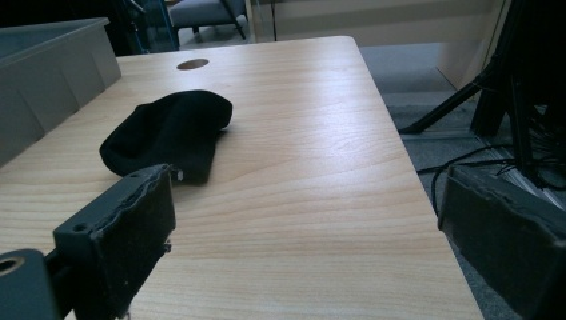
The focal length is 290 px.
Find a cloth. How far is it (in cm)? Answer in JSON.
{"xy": [170, 134], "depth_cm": 20.6}
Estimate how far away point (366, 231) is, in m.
0.16
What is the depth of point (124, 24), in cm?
105.4
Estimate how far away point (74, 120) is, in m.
0.32
